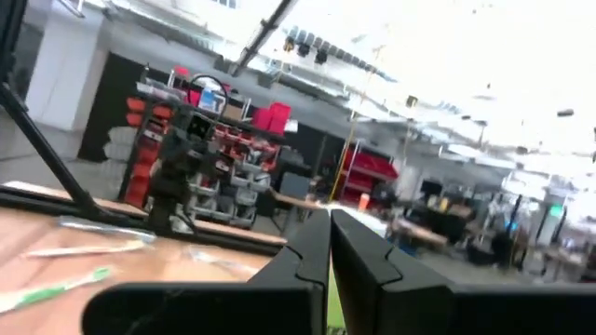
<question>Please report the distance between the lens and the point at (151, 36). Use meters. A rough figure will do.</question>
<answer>Its depth is about 4.5 m.</answer>
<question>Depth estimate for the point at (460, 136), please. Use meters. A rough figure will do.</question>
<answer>Around 5.3 m.</answer>
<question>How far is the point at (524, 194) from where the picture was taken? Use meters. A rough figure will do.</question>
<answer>5.3 m from the camera.</answer>
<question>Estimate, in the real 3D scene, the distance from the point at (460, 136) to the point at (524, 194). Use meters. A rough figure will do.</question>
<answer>Somewhere around 1.5 m.</answer>
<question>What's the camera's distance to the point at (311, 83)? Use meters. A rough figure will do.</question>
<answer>Approximately 5.1 m.</answer>
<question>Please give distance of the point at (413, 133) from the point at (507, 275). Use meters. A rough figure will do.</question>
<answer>About 3.0 m apart.</answer>
